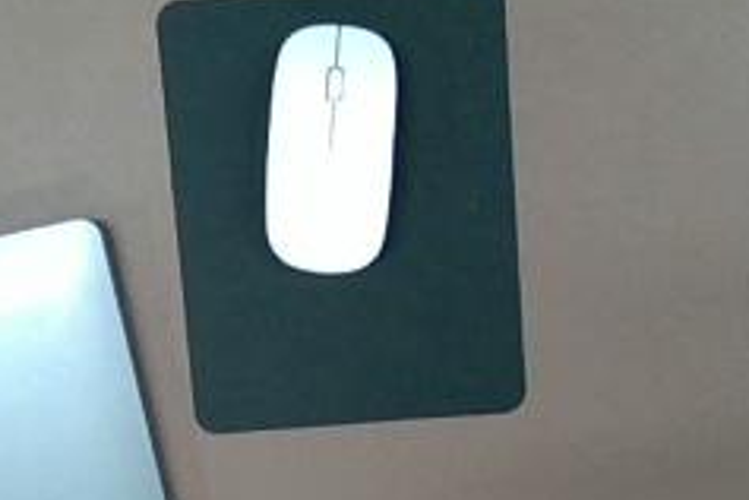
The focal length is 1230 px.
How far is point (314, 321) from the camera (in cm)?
60.4
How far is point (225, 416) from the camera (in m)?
0.614
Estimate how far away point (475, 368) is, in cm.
60.6
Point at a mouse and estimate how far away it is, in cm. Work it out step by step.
Pixel: (333, 109)
Edges: (323, 274), (338, 24)
Size in pixels = sqrt((338 - 323)**2 + (274 - 24)**2) = 250 px
Physical size ~ 11.4 cm
Distance = focal length * physical size / size in pixels = 1230 * 11.4 / 250 = 56.1 cm
